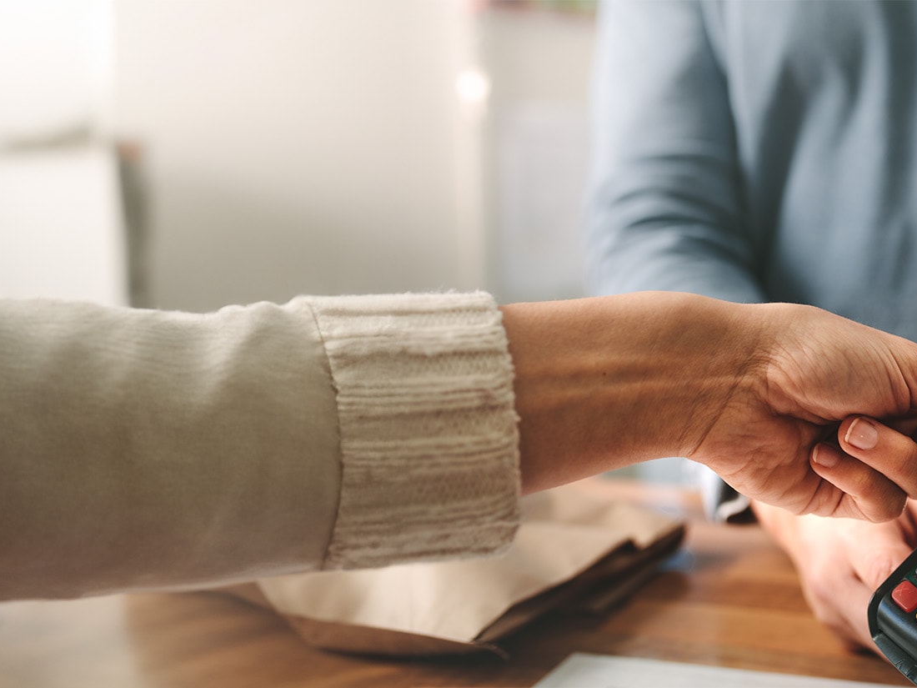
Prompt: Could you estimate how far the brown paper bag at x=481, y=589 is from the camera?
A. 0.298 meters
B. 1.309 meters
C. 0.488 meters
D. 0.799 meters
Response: C.

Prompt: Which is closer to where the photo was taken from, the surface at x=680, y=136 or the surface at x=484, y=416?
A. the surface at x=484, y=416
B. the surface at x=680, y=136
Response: A.

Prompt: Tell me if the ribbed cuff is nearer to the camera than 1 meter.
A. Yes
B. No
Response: A.

